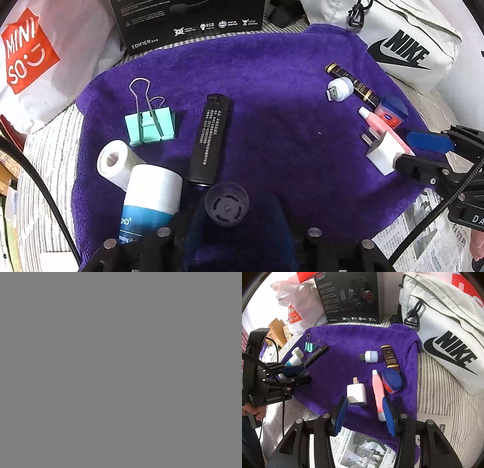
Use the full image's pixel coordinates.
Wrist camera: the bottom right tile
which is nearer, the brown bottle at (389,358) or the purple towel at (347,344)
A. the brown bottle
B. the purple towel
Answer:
A.
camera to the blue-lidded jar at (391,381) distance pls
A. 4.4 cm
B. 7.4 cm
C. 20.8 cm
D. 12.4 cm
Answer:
D.
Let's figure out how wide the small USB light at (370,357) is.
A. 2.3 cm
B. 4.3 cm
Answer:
A.
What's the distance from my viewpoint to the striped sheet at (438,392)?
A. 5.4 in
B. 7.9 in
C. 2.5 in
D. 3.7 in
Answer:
A.
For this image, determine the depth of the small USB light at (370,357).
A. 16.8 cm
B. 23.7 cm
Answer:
A.
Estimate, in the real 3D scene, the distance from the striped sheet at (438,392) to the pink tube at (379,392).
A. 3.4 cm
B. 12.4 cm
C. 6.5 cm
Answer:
B.
